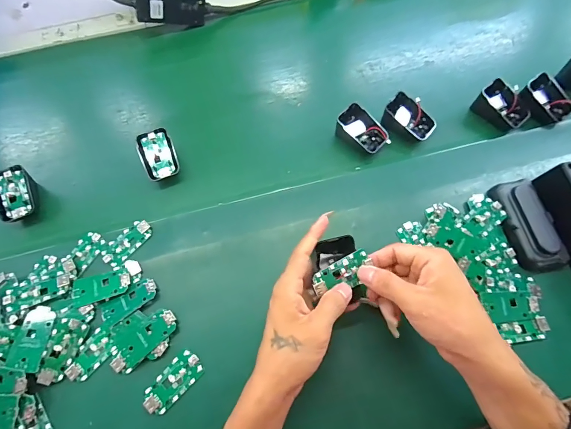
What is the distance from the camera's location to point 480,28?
0.583 metres

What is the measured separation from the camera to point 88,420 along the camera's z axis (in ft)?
1.086

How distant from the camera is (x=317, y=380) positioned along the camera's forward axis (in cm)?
34.0

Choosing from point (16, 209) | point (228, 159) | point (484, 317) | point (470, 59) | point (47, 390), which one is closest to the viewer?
point (484, 317)

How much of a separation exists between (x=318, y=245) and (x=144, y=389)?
0.762 ft

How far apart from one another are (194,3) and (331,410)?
62.9 centimetres

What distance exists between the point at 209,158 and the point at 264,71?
233 mm

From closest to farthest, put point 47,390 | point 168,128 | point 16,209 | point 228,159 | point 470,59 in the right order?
point 47,390, point 16,209, point 470,59, point 168,128, point 228,159

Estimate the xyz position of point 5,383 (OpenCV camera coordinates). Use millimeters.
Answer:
(-278, 167, 320)

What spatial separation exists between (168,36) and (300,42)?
0.283 m

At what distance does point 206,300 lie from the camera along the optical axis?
0.379 metres

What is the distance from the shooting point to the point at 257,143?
0.773 metres

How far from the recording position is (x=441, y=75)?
21.09 inches

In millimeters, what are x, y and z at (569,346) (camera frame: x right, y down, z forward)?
(295, 136, 368)

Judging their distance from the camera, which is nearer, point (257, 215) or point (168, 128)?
point (257, 215)

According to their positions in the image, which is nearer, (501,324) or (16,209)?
(501,324)

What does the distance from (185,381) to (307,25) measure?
707 millimetres

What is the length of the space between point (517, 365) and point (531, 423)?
4.5 centimetres

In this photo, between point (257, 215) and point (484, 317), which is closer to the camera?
point (484, 317)

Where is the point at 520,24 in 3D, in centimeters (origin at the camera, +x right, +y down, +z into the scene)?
(40.4, -32.9, 58.4)

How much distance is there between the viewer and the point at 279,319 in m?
0.296

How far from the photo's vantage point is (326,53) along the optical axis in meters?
0.747

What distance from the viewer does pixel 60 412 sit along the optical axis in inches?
13.08
